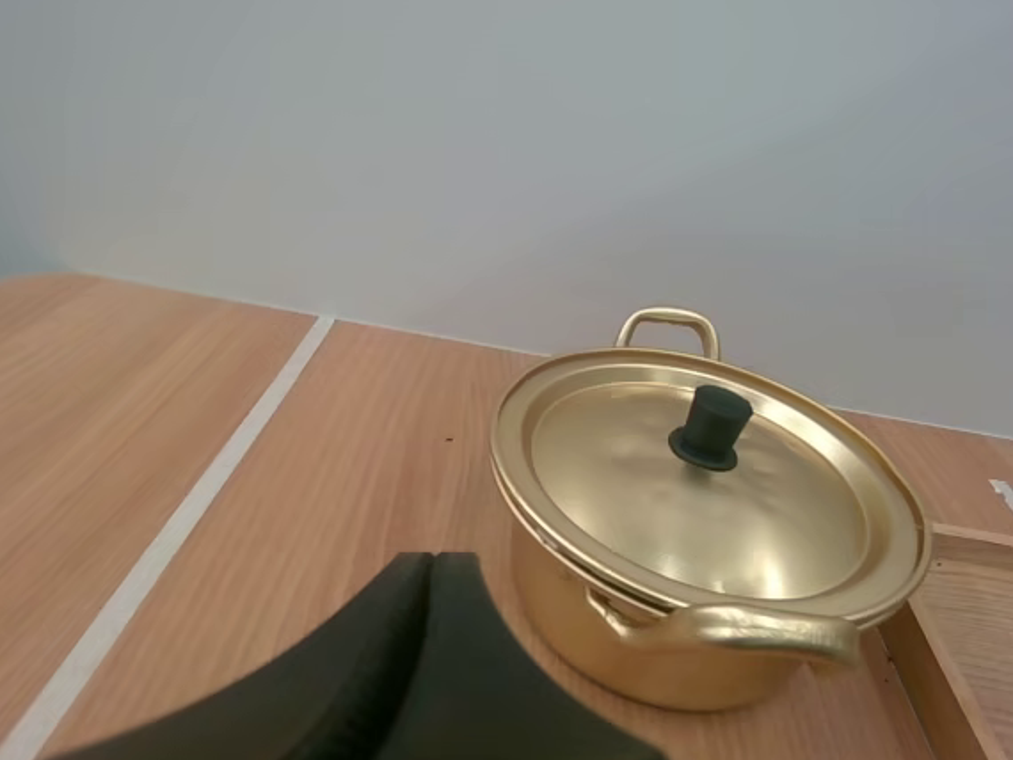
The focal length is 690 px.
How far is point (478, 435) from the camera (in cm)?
39.1
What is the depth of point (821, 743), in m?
0.257
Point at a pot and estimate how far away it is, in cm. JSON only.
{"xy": [717, 533], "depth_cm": 23.6}
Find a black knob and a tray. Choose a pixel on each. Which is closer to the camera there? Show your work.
Black knob: pixel (720, 411), depth ≈ 25.5 cm
Tray: pixel (978, 645), depth ≈ 30.0 cm
Depths: 25.5 < 30.0
Closer to the camera: black knob
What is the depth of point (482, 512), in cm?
33.8
